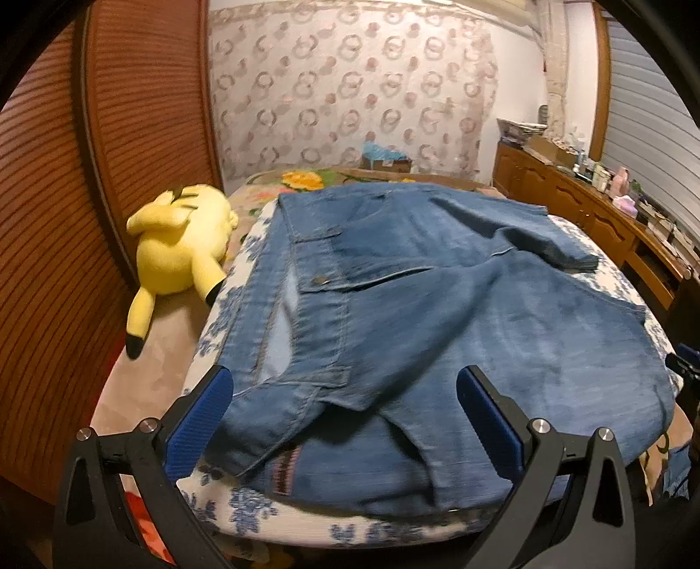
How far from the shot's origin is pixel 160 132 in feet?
1.990

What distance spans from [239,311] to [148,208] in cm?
44.3

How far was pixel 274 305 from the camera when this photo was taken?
241 mm

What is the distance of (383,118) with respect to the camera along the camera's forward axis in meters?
1.742

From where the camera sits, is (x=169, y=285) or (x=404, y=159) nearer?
(x=169, y=285)

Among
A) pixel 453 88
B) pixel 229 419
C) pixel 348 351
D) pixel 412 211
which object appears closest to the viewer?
pixel 229 419

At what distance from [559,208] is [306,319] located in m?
1.865

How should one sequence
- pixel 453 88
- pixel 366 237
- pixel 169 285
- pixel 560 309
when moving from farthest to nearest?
pixel 453 88 → pixel 169 285 → pixel 366 237 → pixel 560 309

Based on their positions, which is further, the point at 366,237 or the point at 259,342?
the point at 366,237

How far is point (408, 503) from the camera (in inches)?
4.40

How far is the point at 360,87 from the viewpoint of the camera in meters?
1.569

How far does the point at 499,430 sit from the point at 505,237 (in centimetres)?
28.6

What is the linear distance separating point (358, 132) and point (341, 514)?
217.9 cm

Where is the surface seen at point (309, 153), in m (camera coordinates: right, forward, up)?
(-0.265, 1.898, 1.096)

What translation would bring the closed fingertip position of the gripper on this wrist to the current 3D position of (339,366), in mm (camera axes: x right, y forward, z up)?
(-2, 35, -10)

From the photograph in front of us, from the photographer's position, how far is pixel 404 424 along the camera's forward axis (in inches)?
5.64

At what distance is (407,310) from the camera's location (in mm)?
195

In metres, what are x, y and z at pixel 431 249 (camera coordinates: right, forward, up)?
(0.104, 0.307, 0.053)

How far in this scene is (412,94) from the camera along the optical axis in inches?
62.94

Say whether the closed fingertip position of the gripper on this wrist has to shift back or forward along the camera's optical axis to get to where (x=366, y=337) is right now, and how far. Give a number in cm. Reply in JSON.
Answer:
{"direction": "forward", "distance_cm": 5.5}

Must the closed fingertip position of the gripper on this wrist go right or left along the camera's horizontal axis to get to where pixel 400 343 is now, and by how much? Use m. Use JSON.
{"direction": "right", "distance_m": 0.036}

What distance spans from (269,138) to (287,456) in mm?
2171

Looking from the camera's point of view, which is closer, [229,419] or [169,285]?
[229,419]

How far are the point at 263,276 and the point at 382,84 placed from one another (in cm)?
204.7

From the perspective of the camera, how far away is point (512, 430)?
62 mm

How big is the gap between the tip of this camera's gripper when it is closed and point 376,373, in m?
0.030

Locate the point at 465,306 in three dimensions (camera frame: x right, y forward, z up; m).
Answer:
(0.091, 0.188, -0.009)
